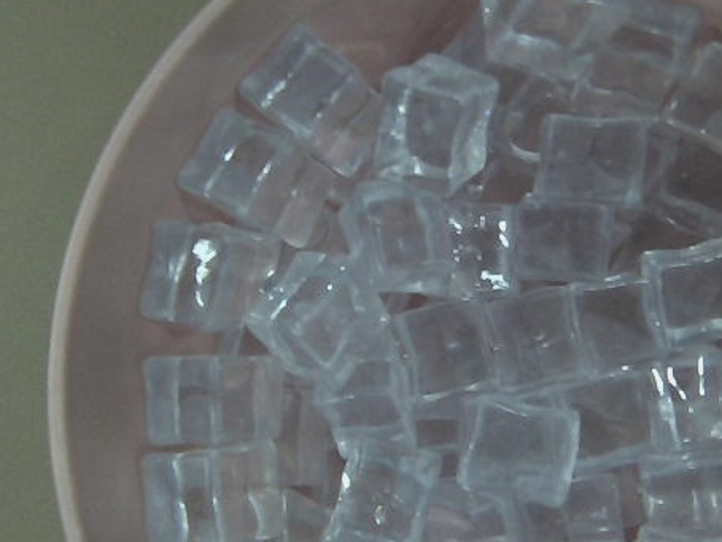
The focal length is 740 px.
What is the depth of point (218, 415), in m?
0.17
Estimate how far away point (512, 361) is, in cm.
18.5
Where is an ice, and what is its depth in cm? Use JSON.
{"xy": [207, 272], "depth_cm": 16.7}
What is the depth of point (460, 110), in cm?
16.8
